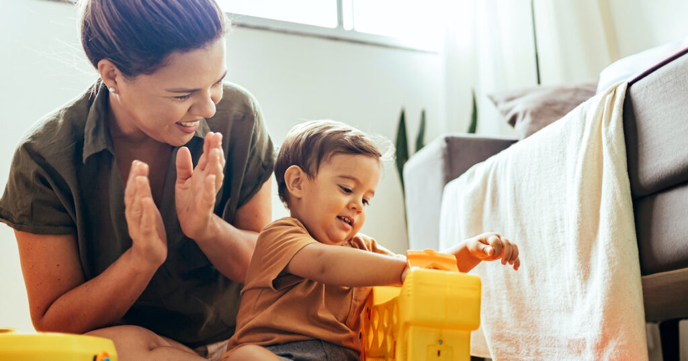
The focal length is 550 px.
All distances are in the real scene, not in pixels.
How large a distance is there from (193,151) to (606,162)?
71cm

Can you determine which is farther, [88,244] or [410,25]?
[410,25]

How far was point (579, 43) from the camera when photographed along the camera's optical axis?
7.30ft

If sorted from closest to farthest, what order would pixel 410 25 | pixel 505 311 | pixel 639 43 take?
1. pixel 505 311
2. pixel 639 43
3. pixel 410 25

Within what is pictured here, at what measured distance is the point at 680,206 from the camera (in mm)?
844

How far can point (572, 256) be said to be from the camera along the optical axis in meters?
0.95

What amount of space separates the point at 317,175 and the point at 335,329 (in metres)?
0.24

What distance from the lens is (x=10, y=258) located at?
1.70 meters

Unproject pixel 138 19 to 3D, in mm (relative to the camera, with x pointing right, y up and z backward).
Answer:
(-289, 227, -768)

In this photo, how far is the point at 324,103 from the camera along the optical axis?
7.28 ft

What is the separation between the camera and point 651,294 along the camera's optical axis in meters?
1.02

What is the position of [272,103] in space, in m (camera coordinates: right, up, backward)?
(-0.28, 0.30, -2.13)

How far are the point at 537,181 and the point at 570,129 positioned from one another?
12 centimetres

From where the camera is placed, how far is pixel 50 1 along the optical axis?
1877mm

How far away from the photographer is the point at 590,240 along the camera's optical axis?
3.02 feet

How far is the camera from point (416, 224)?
5.85 ft

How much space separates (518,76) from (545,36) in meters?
0.19

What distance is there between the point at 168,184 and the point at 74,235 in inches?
6.8

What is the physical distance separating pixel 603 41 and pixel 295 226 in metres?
1.87

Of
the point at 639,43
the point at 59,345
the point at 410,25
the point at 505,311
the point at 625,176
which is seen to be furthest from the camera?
the point at 410,25

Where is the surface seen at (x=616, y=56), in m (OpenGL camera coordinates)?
(1.10, 0.50, -2.21)

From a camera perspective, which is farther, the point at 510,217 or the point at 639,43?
the point at 639,43

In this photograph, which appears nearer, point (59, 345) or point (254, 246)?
point (59, 345)
